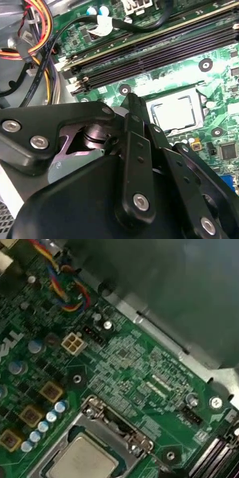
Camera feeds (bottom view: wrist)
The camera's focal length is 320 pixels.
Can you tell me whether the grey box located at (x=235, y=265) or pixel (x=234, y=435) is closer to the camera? the grey box located at (x=235, y=265)
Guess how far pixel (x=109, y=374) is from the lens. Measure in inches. about 8.0 inches
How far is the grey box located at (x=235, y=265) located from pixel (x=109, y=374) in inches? about 5.3 inches
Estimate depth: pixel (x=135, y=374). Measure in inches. about 8.0 inches
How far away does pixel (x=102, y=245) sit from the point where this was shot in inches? about 5.8 inches
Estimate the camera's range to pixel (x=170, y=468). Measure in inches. about 7.8 inches
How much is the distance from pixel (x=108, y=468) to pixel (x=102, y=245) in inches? about 5.0 inches
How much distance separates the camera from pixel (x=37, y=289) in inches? about 8.2 inches
